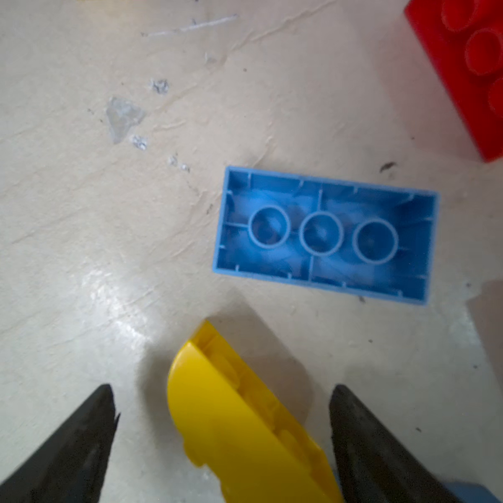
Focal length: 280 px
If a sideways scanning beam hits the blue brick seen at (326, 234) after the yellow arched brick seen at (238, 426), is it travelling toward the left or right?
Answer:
right
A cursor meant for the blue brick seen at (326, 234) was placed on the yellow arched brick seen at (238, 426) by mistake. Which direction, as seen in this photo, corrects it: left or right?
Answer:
right
